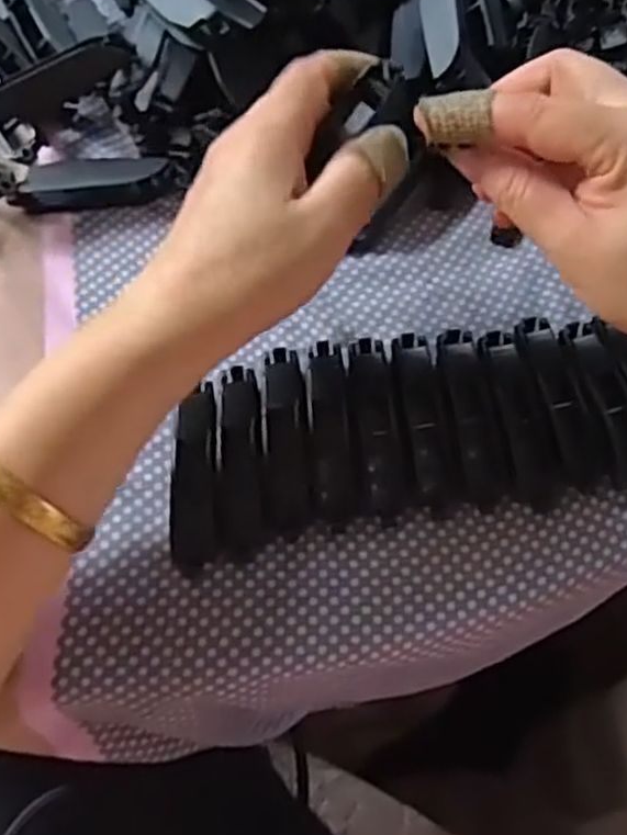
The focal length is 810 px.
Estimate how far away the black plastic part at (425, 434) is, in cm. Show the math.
Edges: (406, 334), (442, 511)
Physical span ≈ 7.4 cm
Span in the image = √((442 - 406)² + (511 - 334)²) = 181 px
Depth = focal length × physical span / span in the image = 810 × 7.4 / 181 = 33.1 cm
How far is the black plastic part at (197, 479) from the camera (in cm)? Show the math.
Edges: (193, 390), (198, 571)
Physical span ≈ 7.1 cm
Span in the image = √((198 - 193)² + (571 - 390)²) = 181 px
Depth = focal length × physical span / span in the image = 810 × 7.1 / 181 = 31.8 cm
